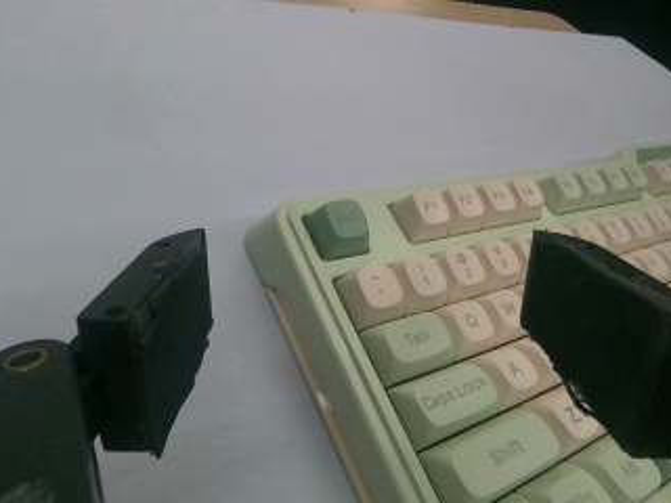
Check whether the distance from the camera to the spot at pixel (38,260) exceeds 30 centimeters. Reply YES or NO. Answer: NO
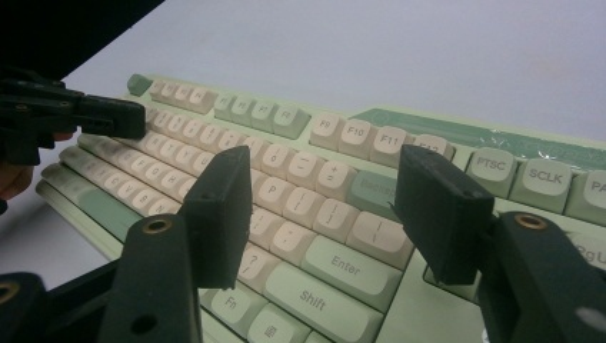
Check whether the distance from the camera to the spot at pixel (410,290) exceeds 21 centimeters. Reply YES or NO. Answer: NO
